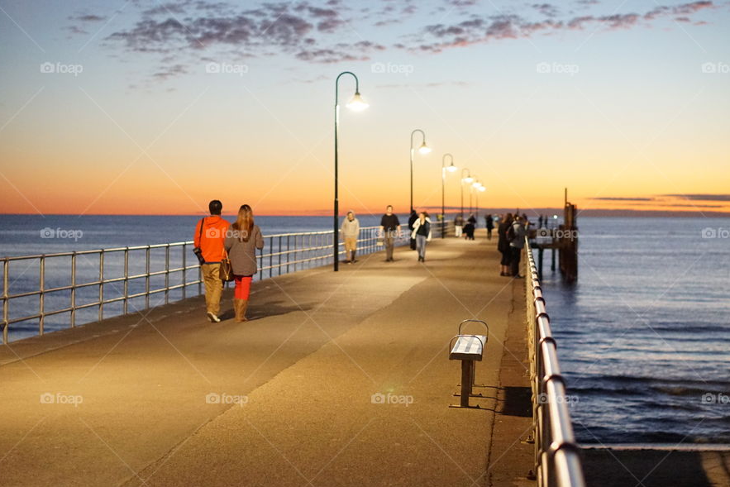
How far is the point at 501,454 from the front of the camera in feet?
21.5

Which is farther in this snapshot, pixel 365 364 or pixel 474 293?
pixel 474 293

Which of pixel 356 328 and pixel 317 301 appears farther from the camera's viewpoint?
pixel 317 301

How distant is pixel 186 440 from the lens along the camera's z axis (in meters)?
6.84

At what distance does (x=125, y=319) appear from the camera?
14.4 meters

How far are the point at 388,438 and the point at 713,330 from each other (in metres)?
34.9

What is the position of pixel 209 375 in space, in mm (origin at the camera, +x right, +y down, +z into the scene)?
(-1652, 1407, 9595)

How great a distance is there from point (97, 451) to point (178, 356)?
4.38 m

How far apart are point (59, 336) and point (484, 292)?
10.4 m

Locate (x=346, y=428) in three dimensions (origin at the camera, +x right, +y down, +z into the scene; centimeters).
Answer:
(-15, 149, 724)

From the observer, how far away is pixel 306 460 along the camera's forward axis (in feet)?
20.5

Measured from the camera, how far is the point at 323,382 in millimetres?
9275

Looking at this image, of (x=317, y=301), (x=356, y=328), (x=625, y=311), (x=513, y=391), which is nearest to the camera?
(x=513, y=391)

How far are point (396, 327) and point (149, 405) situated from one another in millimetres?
6387

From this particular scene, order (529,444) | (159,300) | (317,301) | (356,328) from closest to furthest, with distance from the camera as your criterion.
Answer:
(529,444) < (356,328) < (317,301) < (159,300)

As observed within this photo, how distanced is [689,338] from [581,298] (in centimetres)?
1630

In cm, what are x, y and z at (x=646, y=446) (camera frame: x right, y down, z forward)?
(401, 290, 1276)

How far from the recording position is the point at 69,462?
6.19 metres

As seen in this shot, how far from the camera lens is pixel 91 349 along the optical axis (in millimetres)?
11306

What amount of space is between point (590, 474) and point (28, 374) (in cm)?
691

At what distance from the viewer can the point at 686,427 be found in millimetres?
19428

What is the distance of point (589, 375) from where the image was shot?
25.7m

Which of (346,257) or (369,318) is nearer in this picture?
(369,318)
